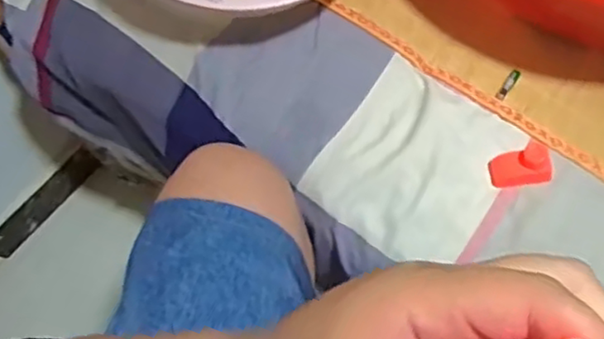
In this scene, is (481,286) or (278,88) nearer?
(481,286)

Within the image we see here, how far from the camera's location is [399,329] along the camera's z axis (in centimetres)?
21.0

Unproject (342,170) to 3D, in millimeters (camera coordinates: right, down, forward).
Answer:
(44, 1, 699)

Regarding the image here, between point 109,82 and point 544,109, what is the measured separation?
49.8 cm

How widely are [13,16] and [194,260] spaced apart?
44.3cm

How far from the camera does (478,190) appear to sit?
2.187ft

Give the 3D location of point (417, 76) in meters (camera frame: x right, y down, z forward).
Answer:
(0.129, -0.104, 0.719)

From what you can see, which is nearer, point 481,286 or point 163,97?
point 481,286

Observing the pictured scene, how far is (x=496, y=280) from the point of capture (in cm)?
19.9

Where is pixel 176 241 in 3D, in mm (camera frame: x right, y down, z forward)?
(-104, 61, 590)

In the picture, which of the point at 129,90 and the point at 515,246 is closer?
the point at 515,246

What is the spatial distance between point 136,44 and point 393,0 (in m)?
0.296

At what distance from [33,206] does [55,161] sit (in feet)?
0.322

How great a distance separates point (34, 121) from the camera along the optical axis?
114.6cm

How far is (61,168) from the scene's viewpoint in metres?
1.226

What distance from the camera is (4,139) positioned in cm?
118.1

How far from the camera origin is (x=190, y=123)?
2.516 ft

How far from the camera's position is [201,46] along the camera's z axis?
75.9 cm

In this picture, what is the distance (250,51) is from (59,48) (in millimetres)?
234

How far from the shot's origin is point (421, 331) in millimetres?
208

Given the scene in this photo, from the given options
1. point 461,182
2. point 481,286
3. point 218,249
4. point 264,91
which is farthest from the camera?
point 264,91

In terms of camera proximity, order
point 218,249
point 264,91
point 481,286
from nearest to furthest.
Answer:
point 481,286
point 218,249
point 264,91

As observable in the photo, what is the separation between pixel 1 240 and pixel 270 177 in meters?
0.762
